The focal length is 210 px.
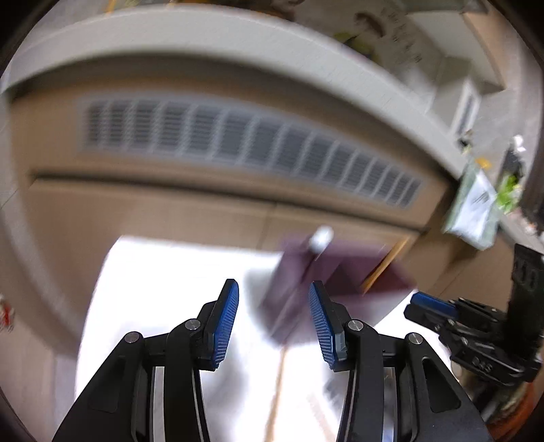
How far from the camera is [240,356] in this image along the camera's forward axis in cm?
20.8

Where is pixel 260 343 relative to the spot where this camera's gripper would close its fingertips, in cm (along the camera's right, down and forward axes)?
(-1.5, 10.3, 9.9)

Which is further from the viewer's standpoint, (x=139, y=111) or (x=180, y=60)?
(x=139, y=111)

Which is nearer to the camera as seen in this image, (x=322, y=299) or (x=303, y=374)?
(x=322, y=299)

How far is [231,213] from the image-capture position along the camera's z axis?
0.977ft

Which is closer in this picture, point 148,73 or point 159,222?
point 148,73

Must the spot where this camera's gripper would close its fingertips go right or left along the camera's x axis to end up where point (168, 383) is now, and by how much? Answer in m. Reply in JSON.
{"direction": "left", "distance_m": 0.032}

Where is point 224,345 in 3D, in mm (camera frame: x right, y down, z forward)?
(-21, 50, 79)

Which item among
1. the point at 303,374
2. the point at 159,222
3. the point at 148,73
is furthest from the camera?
the point at 159,222

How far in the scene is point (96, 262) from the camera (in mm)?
291

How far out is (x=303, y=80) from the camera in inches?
7.25

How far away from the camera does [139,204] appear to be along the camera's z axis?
0.25 metres

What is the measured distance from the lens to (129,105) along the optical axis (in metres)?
0.17

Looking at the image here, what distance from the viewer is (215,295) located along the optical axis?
262 millimetres

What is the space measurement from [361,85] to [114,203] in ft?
1.19

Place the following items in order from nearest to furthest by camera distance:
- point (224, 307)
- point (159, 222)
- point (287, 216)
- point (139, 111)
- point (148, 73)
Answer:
point (224, 307), point (148, 73), point (139, 111), point (159, 222), point (287, 216)

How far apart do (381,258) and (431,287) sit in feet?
2.38

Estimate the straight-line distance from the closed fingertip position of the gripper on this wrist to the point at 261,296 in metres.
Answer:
0.17

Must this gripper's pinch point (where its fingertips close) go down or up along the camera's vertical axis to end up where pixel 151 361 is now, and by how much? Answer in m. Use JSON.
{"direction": "down", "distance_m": 0.018}

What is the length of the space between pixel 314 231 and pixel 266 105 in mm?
218

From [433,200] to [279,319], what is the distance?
1.411 ft

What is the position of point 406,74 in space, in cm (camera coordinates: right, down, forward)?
(64.6, -75.3, 64.1)

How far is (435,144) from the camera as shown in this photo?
0.25 metres

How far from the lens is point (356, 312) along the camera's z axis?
201mm

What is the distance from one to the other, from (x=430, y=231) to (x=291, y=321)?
48.7 cm

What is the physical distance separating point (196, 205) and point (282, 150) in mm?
138

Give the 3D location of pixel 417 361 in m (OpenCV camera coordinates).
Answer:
(0.052, 0.047, 0.050)
